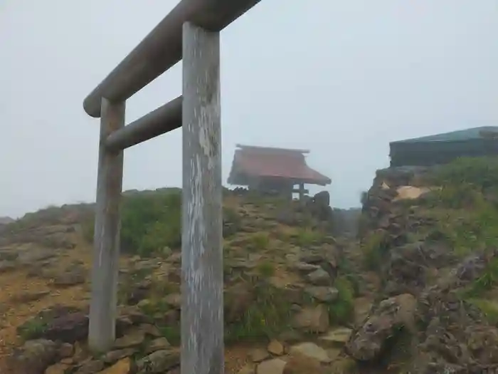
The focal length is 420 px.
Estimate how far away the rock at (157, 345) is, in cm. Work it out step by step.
Edge pixels: (144, 351), (170, 344)
Actual size ≈ 18.7 cm
Size in pixels = sqrt((170 - 144)^2 + (351 - 344)^2) = 27 px
Depth = focal length * actual size / size in pixels = 420 * 18.7 / 27 = 290.9 cm
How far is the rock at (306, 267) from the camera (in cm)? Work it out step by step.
Edge pixels: (292, 264), (317, 269)
Actual size ≈ 27.5 cm
Size in pixels = sqrt((317 - 292)^2 + (269 - 264)^2) = 25 px
Depth = focal length * actual size / size in pixels = 420 * 27.5 / 25 = 462.0 cm
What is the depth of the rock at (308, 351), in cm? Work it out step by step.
Edge pixels: (290, 348), (330, 359)
Actual size ≈ 30.1 cm
Size in pixels = sqrt((330 - 290)^2 + (359 - 348)^2) = 41 px
Depth = focal length * actual size / size in pixels = 420 * 30.1 / 41 = 308.3 cm
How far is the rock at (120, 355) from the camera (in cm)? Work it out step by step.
Edge pixels: (103, 361), (135, 348)
Actual size ≈ 23.2 cm
Size in pixels = sqrt((135 - 103)^2 + (361 - 348)^2) = 35 px
Depth = focal length * actual size / size in pixels = 420 * 23.2 / 35 = 278.4 cm
